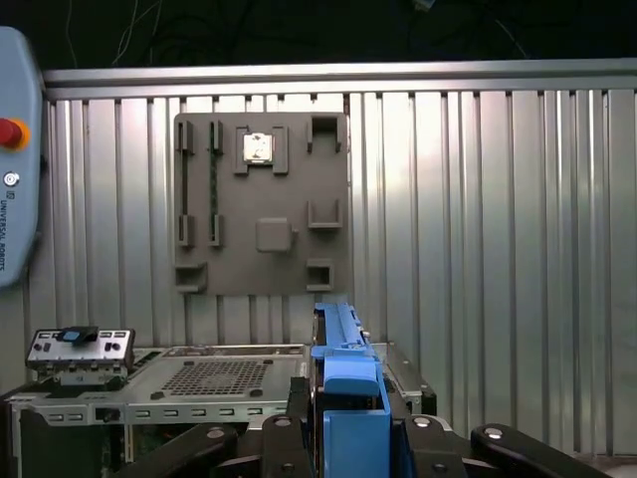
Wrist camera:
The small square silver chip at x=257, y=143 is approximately 3.4 centimetres in width.
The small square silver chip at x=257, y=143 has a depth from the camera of 45.8 centimetres.
